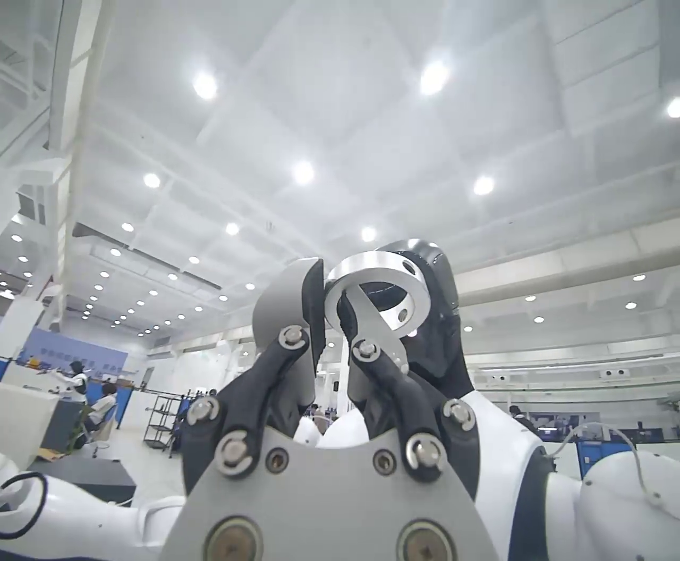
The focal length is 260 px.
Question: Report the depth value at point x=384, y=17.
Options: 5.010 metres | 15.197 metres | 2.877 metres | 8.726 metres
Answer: 2.877 metres

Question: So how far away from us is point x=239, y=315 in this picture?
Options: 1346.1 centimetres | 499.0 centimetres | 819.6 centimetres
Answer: 819.6 centimetres

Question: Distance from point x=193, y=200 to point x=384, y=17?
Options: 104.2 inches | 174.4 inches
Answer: 174.4 inches

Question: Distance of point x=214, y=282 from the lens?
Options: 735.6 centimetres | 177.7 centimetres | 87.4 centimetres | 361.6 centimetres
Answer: 735.6 centimetres

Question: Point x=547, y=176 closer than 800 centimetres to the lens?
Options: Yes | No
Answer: Yes

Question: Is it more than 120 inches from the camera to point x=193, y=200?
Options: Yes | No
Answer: Yes

